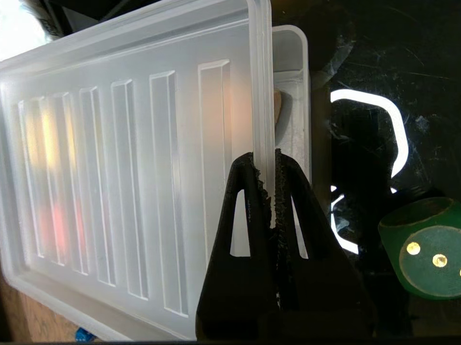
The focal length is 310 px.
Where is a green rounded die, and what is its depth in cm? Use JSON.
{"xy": [437, 250], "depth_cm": 17.0}
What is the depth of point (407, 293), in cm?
22.7
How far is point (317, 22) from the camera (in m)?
0.218
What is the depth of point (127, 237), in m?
0.214
